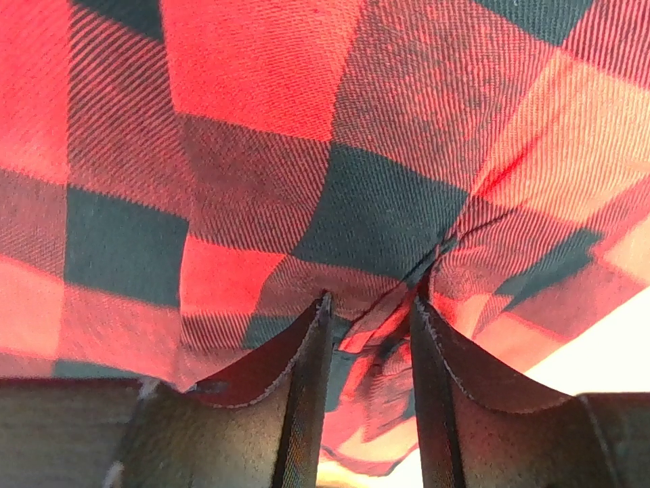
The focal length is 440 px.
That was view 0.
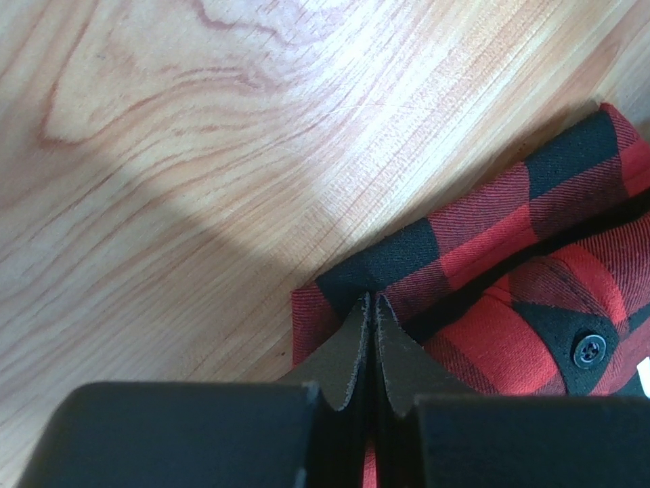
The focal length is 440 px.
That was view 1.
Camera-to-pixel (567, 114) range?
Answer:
15.2 centimeters
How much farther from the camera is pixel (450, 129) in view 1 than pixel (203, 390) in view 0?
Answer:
6.2 centimeters
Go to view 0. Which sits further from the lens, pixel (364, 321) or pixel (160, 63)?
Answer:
Pixel (364, 321)
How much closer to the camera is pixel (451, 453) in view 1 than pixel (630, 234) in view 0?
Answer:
11.0 centimeters
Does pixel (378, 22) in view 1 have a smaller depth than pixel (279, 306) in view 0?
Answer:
Yes
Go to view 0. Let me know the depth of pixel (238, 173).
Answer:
12.5 centimeters
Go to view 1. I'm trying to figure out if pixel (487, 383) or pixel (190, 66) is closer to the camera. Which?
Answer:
Pixel (190, 66)
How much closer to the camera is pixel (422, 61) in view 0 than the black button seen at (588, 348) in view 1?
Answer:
2.2 centimeters
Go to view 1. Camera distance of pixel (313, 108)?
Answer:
11.4 centimeters
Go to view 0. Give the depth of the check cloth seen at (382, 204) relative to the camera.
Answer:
12.6 centimeters
